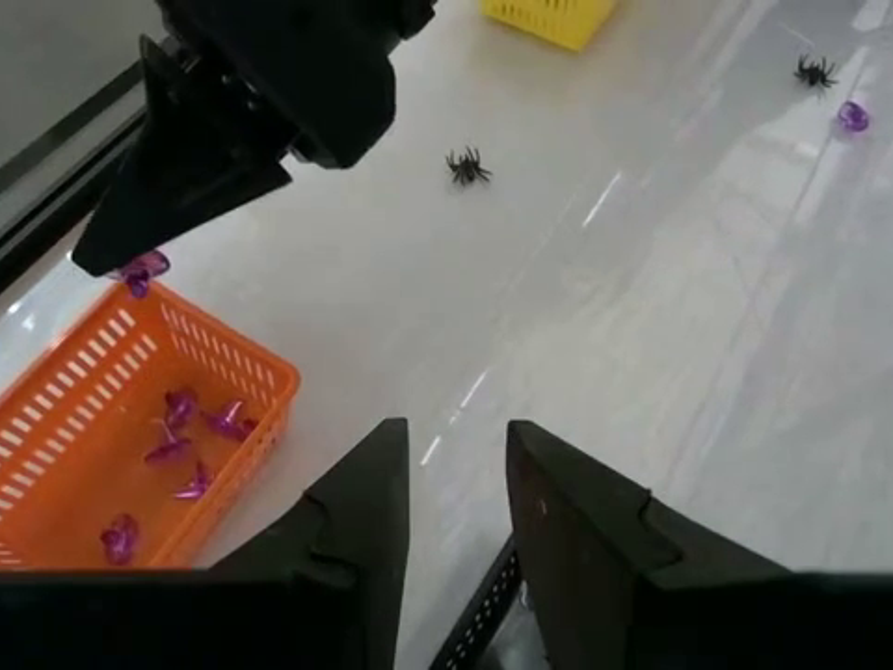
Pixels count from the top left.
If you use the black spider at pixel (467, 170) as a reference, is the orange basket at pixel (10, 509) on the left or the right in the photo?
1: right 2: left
2
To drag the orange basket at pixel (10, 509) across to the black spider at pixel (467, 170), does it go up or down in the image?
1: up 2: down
1
